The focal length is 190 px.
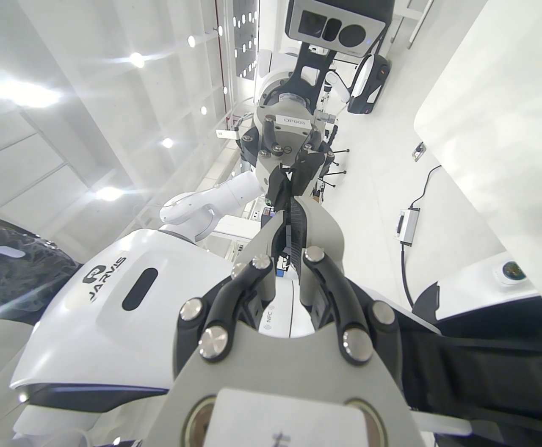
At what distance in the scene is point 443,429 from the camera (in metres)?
0.390

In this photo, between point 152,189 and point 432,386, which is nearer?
point 432,386

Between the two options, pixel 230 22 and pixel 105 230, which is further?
pixel 230 22

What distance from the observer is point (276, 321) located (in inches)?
13.03

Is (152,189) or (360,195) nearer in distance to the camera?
(360,195)

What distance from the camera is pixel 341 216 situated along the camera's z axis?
3021 millimetres

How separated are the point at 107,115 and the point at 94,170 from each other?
115.6 cm

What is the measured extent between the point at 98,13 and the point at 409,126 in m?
5.485

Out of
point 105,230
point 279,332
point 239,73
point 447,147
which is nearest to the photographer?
point 279,332

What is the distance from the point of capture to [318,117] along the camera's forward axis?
21.1 cm

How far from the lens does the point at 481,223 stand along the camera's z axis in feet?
3.119

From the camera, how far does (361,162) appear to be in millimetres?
2655

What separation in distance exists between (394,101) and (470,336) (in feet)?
7.550

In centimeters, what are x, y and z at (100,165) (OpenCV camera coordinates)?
(-393.0, -91.7, 396.8)

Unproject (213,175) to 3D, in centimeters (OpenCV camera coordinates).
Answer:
(-274.6, -122.5, 697.5)

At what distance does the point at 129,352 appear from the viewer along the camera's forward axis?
0.896 ft

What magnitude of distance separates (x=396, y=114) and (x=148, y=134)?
5475mm

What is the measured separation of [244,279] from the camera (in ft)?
0.256

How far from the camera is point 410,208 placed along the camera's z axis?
1424mm

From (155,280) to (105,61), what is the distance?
547.2 centimetres

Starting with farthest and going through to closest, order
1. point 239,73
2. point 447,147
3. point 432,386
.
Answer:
point 239,73, point 432,386, point 447,147

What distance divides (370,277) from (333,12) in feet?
6.610

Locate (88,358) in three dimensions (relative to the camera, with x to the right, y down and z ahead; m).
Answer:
(-0.273, 0.206, 0.258)
